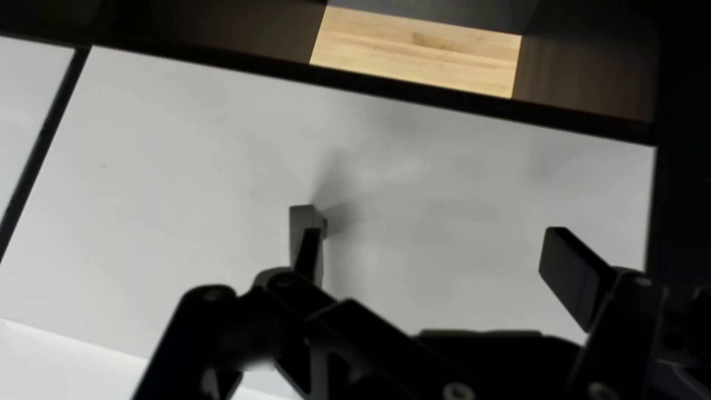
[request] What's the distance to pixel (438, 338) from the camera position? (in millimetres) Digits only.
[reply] 97
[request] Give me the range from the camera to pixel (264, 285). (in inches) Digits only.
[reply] 4.5
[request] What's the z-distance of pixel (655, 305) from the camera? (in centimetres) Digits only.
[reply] 10.6
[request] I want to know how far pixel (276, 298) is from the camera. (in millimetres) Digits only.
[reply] 108
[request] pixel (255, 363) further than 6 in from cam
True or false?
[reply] false
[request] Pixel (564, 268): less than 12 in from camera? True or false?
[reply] true
